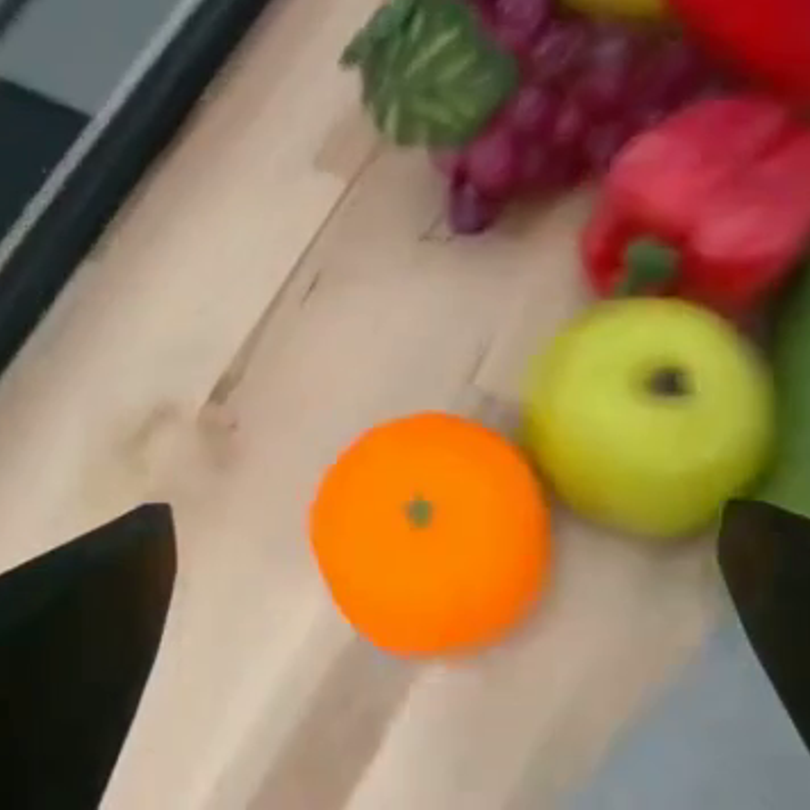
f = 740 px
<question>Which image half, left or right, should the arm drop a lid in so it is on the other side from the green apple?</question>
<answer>left</answer>
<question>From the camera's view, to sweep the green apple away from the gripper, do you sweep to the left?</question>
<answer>no</answer>
